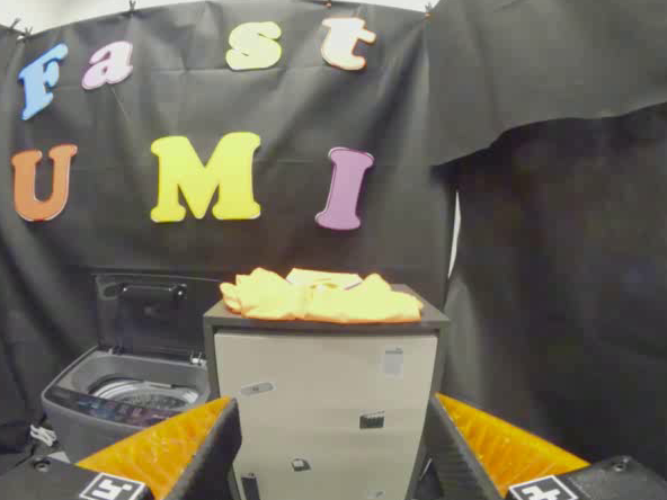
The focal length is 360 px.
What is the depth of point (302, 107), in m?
1.066
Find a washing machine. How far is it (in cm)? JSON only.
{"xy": [138, 381], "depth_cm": 78.6}
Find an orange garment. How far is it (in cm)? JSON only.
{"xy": [264, 296], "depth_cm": 57.1}
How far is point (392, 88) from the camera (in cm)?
108.0
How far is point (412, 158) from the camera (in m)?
1.104
